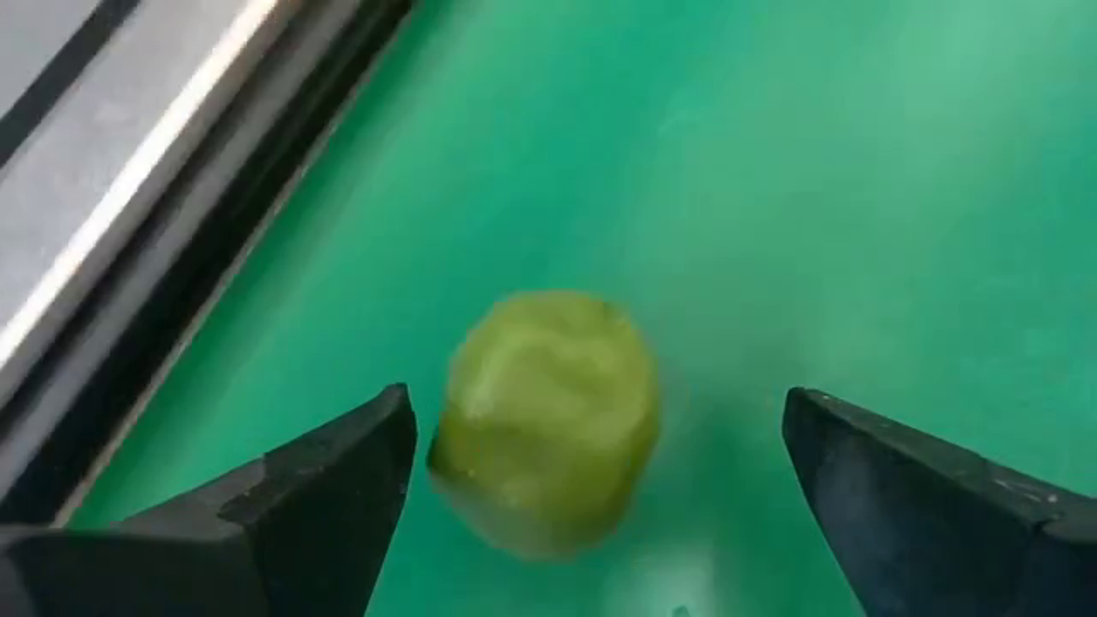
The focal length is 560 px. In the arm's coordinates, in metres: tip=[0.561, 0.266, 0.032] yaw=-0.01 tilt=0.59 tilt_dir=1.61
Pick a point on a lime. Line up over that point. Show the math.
Lime: at (547, 420)
Where the gripper would land: (604, 410)
Error right in the picture ≈ -0.011 m
Error up in the picture ≈ -0.002 m
Picture right, in the arm's axes = (cos(yaw), sin(yaw)) = (cos(-0.01), sin(-0.01)) = (1.000, -0.010)
Picture up, in the arm's axes = (-sin(yaw), cos(yaw)) = (0.010, 1.000)
Move = error right × picture right + error up × picture up = -0.011 × (1.000, -0.010) + (-0.002) × (0.010, 1.000) = (-0.011, -0.002) m
Goal = tip + move = (0.561, 0.266) + (-0.011, -0.002) = (0.550, 0.264) m
Distance to move = √((-0.011)² + (-0.002)²) = 0.011 m
Lined up already (within 0.02 m)? 0.011 < 0.02, so yes
